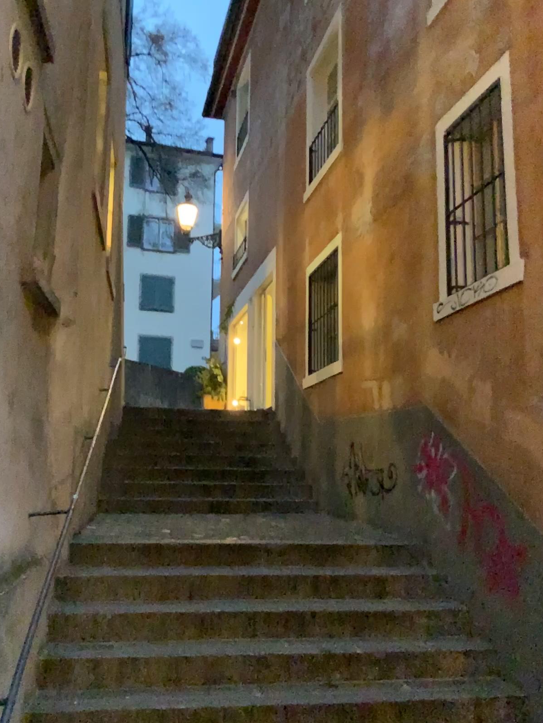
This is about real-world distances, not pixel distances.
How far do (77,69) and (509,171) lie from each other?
274cm

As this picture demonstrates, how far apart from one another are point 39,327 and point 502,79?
322 cm

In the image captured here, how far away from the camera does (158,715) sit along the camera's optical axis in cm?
347

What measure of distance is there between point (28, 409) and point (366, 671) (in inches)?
92.8

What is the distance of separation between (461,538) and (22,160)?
343 centimetres

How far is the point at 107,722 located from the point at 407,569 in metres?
2.25

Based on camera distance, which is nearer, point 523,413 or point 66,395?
point 523,413

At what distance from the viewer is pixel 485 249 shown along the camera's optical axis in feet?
14.8

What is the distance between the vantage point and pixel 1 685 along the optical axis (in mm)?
2684

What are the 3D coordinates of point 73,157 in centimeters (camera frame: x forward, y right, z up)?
(491, -136, 140)

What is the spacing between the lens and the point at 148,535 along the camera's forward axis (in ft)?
15.7

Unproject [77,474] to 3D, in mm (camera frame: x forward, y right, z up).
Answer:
(4943, -1347, -781)

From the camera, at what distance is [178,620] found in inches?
159

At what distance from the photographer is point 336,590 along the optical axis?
4507mm

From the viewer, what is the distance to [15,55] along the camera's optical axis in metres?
3.28

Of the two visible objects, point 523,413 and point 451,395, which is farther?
point 451,395

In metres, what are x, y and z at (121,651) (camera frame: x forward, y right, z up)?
(3.80, -0.80, -1.54)

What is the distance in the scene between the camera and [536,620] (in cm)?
380

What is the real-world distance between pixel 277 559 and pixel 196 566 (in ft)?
1.81

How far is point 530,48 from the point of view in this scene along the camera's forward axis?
4148 mm
